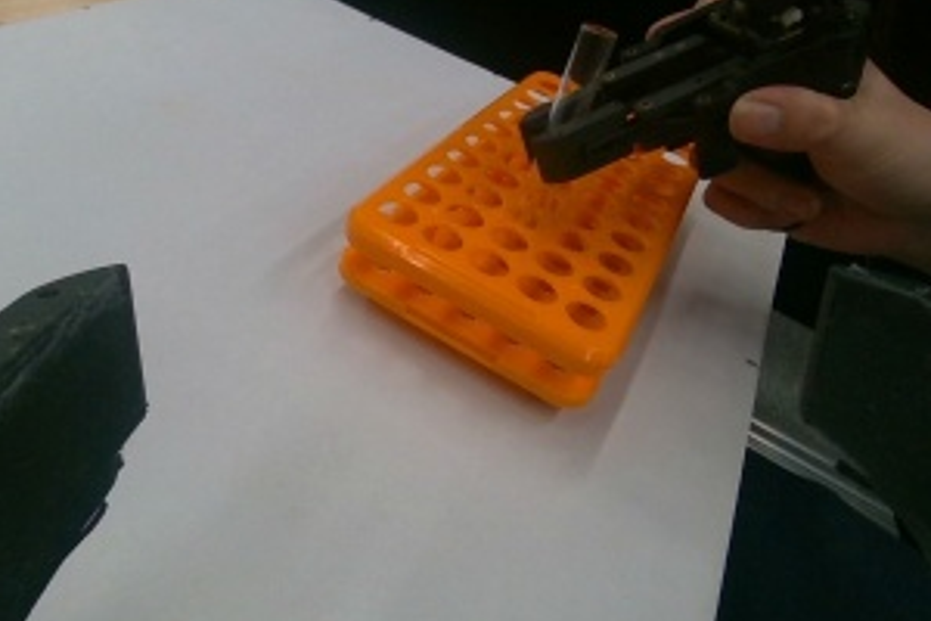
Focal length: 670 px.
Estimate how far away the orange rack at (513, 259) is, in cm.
30.5
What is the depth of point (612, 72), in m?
0.301
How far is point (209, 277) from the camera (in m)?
0.303
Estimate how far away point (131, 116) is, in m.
0.387
